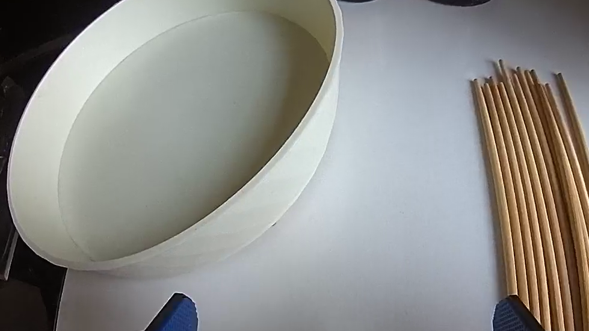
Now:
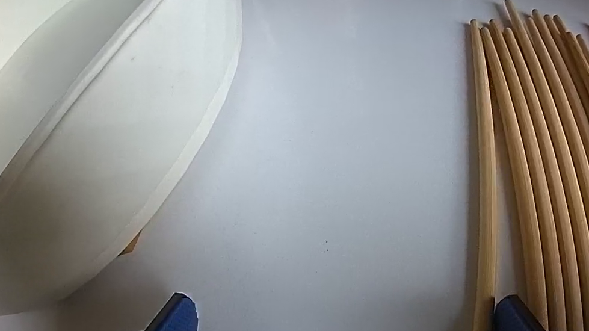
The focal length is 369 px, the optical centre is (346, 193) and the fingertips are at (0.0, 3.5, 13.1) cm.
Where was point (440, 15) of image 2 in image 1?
[452, 73]
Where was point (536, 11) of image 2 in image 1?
[520, 67]
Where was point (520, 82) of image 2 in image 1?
[508, 127]
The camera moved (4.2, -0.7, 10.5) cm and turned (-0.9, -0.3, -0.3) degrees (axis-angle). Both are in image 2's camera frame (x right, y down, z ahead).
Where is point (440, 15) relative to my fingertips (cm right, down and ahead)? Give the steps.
Match in image 1: (452, 73)
Lens distortion: too large to triangulate
Depth ≈ 17.9 cm
Right of the camera ≈ 5.1 cm
Down from the camera ≈ -9.6 cm
Offset = (right, down, depth) − fingertips = (5.1, -9.6, 17.9) − (0.0, 3.5, 13.1) = (5.1, -13.1, 4.8) cm
Is that point where the fingertips would close? no
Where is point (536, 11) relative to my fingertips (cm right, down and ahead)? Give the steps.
Match in image 1: (520, 67)
Lens distortion: too large to triangulate
Depth ≈ 16.9 cm
Right of the camera ≈ 10.7 cm
Down from the camera ≈ -10.2 cm
Offset = (right, down, depth) − fingertips = (10.7, -10.2, 16.9) − (0.0, 3.5, 13.1) = (10.7, -13.7, 3.8) cm
Is that point where the fingertips would close? no
